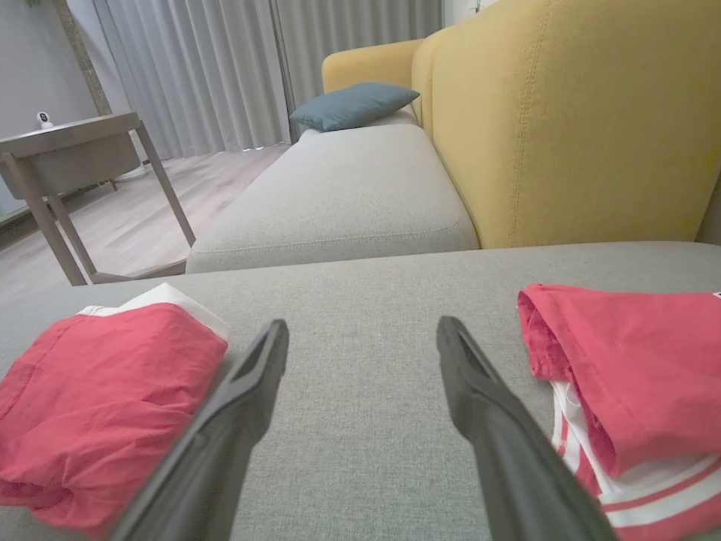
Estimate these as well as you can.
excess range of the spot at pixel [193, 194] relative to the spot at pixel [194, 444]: 245.0cm
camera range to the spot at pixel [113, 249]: 175.9cm
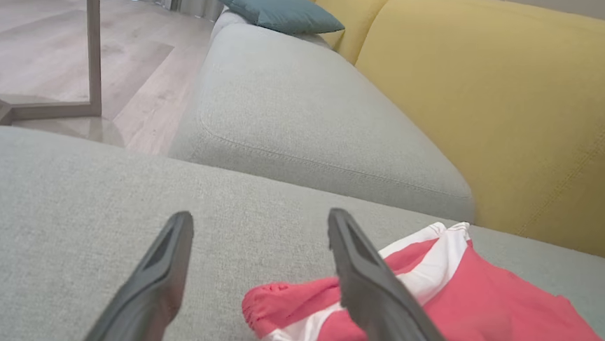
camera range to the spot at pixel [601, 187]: 58.9cm
